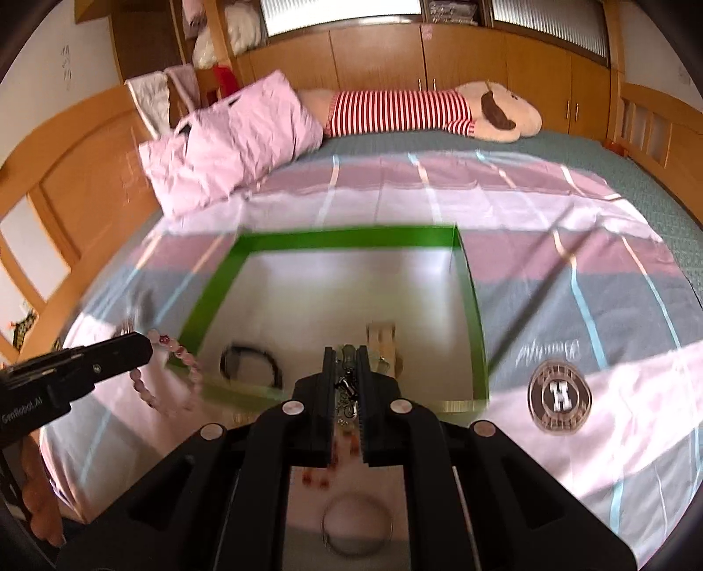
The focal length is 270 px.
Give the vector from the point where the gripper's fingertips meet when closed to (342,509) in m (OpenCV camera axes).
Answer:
(-0.005, 0.147, 0.037)

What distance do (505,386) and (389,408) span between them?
20.5 centimetres

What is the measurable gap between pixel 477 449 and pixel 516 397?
0.669 ft

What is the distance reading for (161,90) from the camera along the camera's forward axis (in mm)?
531

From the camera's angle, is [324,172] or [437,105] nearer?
[324,172]

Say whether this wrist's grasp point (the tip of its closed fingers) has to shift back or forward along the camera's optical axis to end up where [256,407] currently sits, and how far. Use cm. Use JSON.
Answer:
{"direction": "forward", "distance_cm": 8.3}

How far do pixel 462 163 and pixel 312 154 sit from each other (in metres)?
0.453

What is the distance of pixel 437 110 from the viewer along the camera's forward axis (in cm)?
77.6

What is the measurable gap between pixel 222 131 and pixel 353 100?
510 millimetres

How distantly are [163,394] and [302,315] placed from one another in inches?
8.33

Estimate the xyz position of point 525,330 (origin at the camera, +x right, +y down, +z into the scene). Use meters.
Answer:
(0.194, 0.047, 0.245)

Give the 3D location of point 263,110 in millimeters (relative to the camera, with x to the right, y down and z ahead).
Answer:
(-248, -525, 655)

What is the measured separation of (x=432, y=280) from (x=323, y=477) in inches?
9.99

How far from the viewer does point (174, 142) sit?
0.578m

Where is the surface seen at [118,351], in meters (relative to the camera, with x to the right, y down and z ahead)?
(-0.120, 0.034, 0.102)

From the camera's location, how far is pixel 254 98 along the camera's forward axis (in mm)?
645

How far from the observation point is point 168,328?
0.342 meters

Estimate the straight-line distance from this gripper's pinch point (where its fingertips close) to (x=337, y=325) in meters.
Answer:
0.175

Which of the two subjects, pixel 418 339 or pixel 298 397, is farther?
pixel 418 339

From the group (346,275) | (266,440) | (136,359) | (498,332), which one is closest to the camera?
(266,440)

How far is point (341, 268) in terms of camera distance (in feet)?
1.166

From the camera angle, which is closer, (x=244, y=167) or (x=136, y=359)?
(x=136, y=359)

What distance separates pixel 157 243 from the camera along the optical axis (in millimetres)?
542

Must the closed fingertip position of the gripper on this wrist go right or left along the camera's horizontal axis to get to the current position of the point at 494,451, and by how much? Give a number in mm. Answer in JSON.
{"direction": "right", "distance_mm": 39}

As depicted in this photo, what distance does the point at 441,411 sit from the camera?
157mm

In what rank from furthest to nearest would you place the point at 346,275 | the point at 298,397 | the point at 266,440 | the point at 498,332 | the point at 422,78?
the point at 422,78, the point at 346,275, the point at 498,332, the point at 298,397, the point at 266,440

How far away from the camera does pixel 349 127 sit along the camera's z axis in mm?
859
